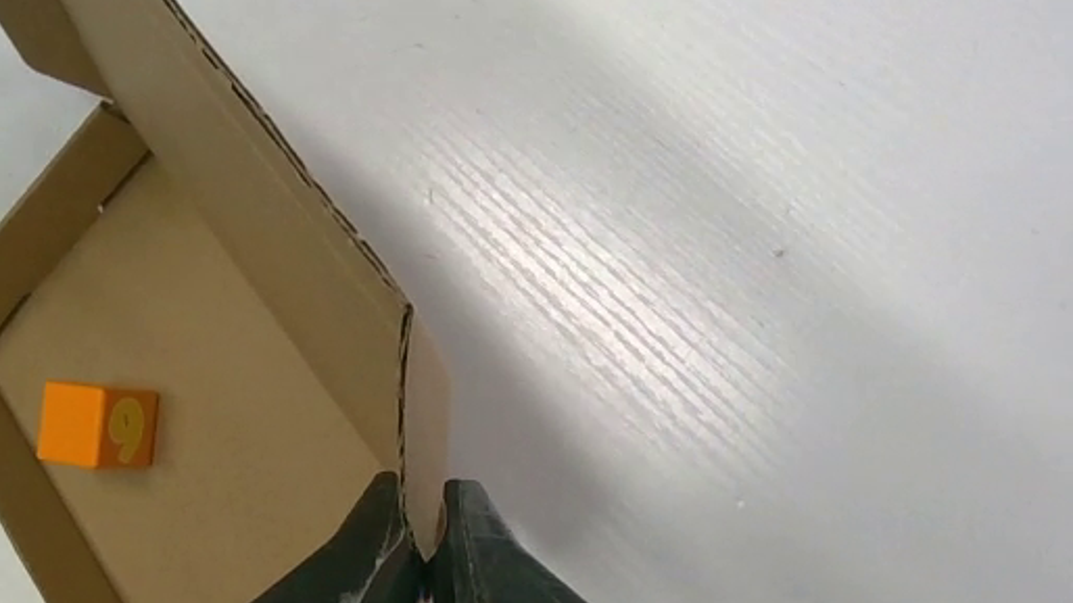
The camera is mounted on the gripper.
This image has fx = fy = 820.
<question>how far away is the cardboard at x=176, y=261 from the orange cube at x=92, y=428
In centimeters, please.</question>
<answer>Approx. 7.0 cm.</answer>
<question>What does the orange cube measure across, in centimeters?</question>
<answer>Approx. 2.8 cm.</answer>
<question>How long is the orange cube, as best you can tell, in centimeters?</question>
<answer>Approx. 3.9 cm.</answer>
